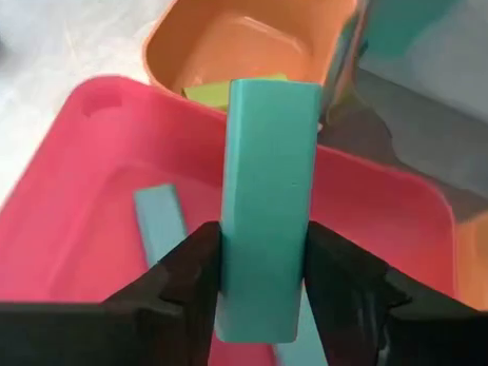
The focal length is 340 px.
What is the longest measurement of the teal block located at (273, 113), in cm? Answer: 7.2
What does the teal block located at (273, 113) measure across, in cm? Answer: 2.3
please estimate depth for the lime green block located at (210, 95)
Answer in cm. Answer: 22.5
